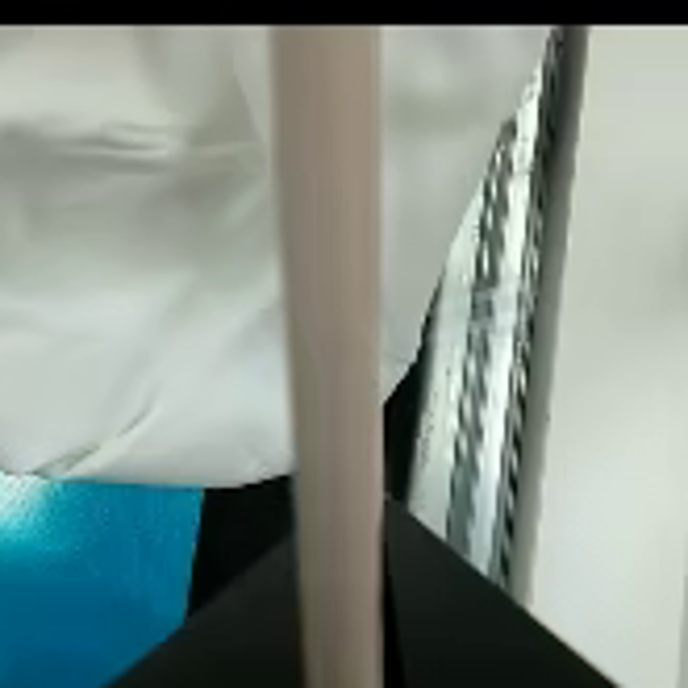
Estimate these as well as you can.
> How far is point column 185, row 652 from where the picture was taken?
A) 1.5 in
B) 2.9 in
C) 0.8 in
B
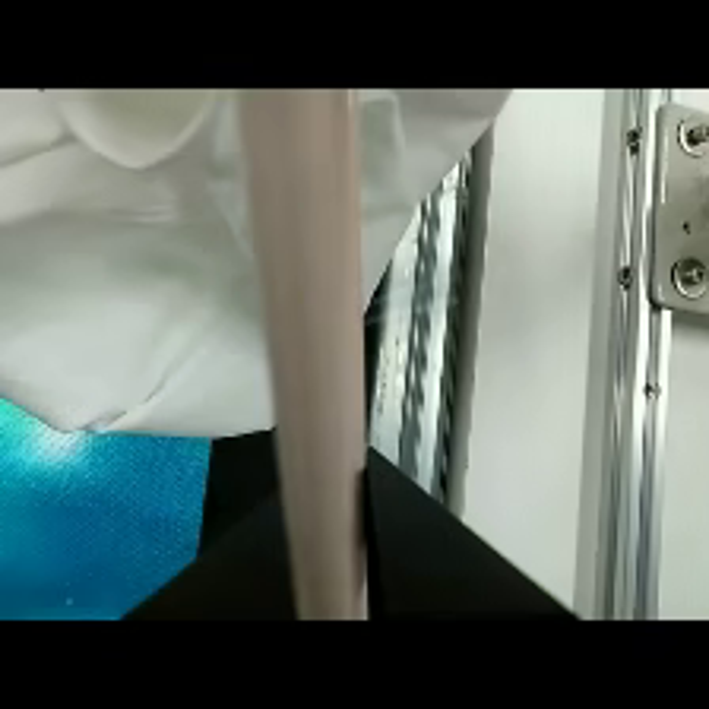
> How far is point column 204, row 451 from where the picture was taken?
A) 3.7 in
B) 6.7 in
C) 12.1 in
C
